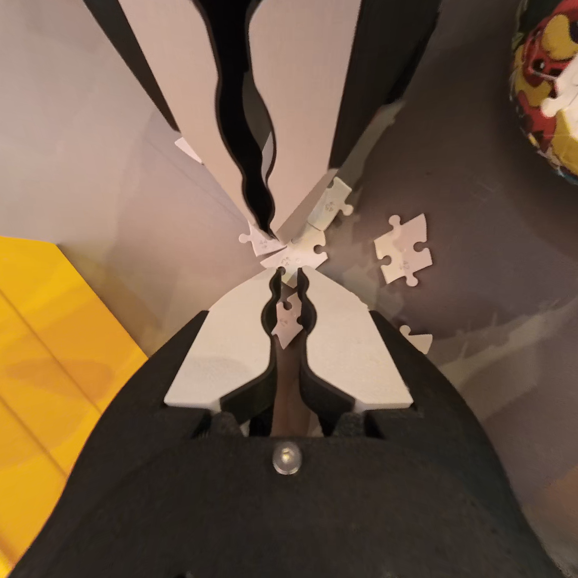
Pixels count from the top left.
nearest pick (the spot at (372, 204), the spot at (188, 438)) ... the spot at (188, 438)
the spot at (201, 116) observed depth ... 79 millimetres
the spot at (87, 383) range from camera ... 126 millimetres
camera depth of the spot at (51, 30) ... 149 millimetres
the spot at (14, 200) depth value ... 171 millimetres
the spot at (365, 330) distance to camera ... 85 millimetres
